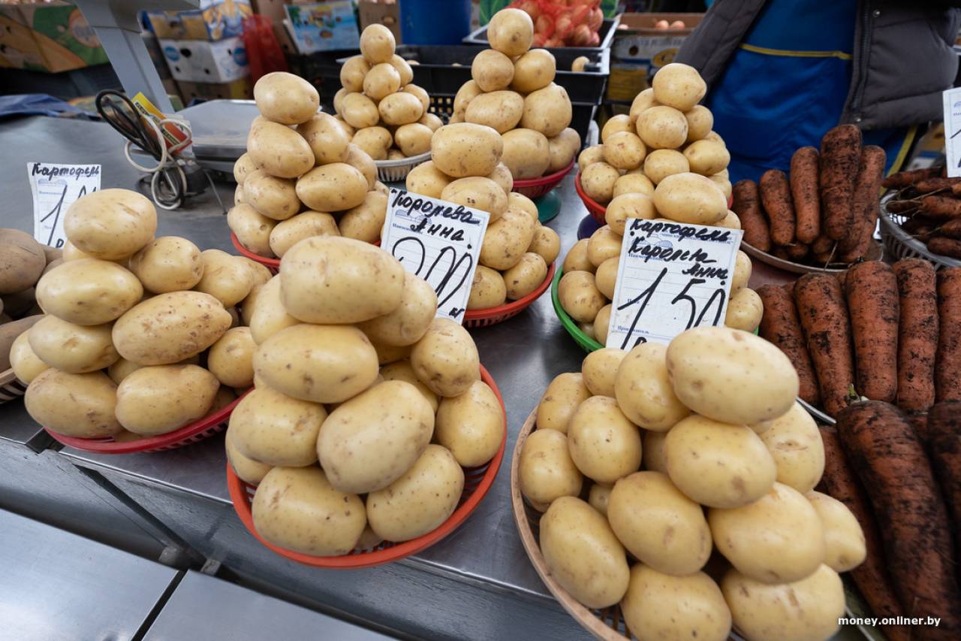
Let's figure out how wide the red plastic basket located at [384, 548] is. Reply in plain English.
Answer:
The width across the red plastic basket located at [384, 548] works out to 19.2 cm.
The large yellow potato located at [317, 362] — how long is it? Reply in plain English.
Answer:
From one end to the other, the large yellow potato located at [317, 362] is roughly 8.5 cm.
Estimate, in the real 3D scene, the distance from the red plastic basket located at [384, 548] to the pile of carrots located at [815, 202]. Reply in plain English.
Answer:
A string stretched from the red plastic basket located at [384, 548] to the pile of carrots located at [815, 202] would measure 74.0 cm.
